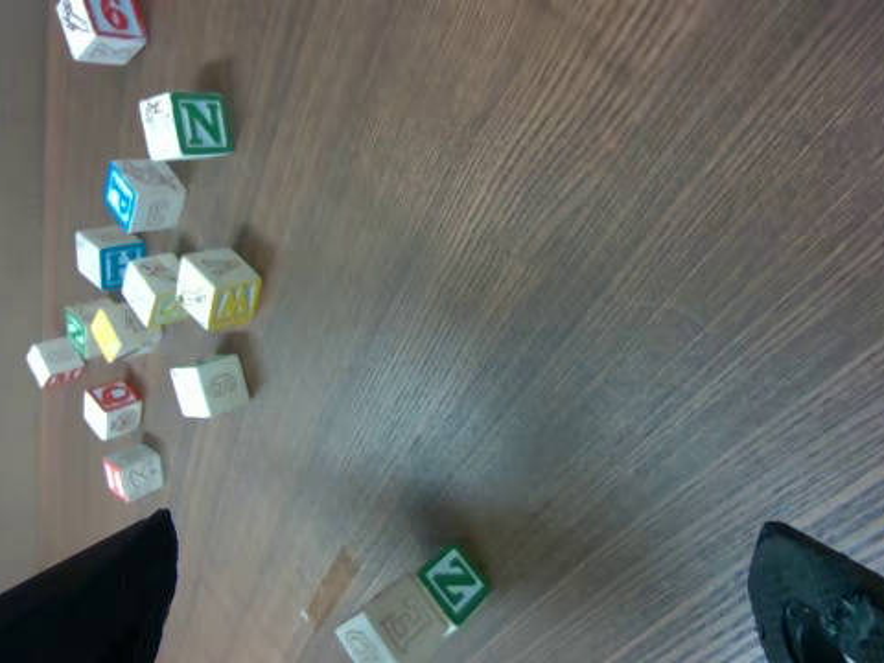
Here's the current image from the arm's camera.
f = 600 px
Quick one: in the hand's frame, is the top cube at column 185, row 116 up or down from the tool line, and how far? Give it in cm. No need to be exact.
up: 5cm
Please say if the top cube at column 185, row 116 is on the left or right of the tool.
left
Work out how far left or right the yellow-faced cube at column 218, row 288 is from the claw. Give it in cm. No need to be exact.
left: 13cm
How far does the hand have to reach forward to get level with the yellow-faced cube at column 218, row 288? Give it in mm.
213mm
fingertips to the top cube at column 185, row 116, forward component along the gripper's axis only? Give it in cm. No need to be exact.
23cm
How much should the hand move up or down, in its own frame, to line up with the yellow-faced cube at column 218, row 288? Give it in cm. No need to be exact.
down: 4cm
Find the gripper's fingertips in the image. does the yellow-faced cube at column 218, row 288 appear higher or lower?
higher
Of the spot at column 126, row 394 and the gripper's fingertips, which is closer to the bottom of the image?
the gripper's fingertips
